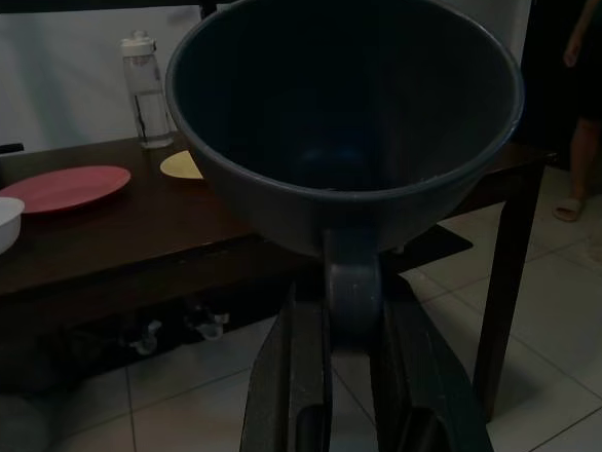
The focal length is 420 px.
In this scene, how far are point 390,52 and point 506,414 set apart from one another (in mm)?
1104

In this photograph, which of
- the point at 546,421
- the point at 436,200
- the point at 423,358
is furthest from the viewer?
the point at 546,421

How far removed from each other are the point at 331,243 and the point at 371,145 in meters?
0.076

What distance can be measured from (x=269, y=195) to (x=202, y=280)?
0.447m

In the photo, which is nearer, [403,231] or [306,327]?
[306,327]

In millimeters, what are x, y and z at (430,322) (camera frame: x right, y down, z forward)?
(27, 20, 86)

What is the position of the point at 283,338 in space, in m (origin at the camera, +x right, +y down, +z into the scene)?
(-0.003, 0.021, 0.077)

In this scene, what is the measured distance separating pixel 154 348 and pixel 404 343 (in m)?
1.341

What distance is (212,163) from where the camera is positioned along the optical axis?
0.091 meters

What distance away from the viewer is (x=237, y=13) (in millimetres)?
126

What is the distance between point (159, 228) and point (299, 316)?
0.492 m

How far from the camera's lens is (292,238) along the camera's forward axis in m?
0.107

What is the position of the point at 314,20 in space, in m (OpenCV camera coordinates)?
(0.005, -0.071, 0.141)

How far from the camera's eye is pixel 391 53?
0.153 meters

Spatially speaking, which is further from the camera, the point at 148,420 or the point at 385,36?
the point at 148,420

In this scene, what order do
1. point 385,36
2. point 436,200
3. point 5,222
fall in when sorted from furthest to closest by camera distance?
point 5,222 → point 385,36 → point 436,200

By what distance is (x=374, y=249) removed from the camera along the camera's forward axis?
0.094 metres

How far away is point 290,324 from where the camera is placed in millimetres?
80

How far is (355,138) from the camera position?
158mm

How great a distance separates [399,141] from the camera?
15.4 cm

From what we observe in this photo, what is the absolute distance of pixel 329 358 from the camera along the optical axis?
75 mm

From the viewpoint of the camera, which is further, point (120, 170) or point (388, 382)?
point (120, 170)

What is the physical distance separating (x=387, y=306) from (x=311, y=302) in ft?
0.051
